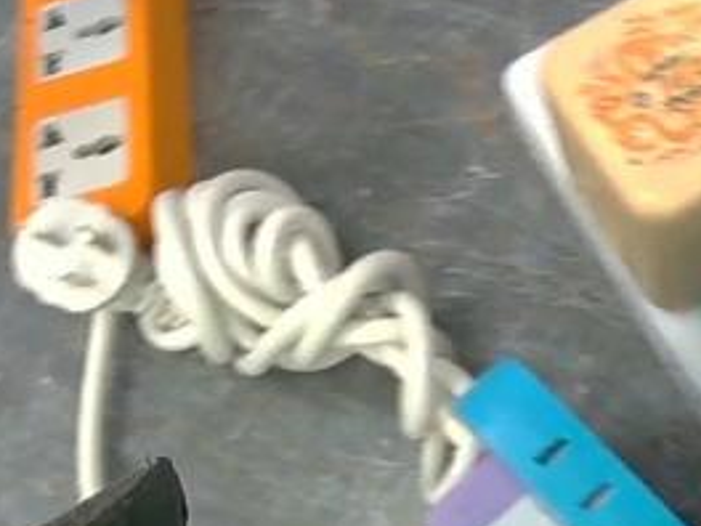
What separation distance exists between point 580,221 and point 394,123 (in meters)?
0.084

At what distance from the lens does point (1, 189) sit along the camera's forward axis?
405 millimetres

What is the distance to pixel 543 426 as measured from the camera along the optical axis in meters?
0.201

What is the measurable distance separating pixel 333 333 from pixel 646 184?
0.322 ft

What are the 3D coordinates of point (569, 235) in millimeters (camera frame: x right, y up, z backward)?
(69, 9, -321)

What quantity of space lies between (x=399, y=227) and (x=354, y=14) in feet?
0.297

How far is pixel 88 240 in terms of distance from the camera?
0.322 meters

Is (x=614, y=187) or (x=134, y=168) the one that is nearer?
(x=614, y=187)

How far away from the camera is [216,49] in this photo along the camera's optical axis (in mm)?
400

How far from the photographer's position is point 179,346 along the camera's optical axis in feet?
1.110

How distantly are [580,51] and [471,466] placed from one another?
0.351ft

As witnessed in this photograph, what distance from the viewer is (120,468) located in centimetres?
33.8

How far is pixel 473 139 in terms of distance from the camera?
348 mm

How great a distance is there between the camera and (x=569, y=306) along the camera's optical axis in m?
0.311

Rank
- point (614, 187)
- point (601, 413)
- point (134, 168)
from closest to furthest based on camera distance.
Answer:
1. point (614, 187)
2. point (601, 413)
3. point (134, 168)

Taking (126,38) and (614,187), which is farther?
(126,38)

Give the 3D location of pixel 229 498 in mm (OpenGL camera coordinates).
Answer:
(-36, -72, -320)

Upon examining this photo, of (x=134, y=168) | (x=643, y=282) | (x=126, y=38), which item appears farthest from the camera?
(x=126, y=38)

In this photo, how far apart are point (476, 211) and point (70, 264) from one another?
12.5cm

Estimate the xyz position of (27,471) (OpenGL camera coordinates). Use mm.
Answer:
(-104, -68, -348)

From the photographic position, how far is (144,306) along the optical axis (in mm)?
340

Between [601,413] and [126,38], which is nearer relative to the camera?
[601,413]
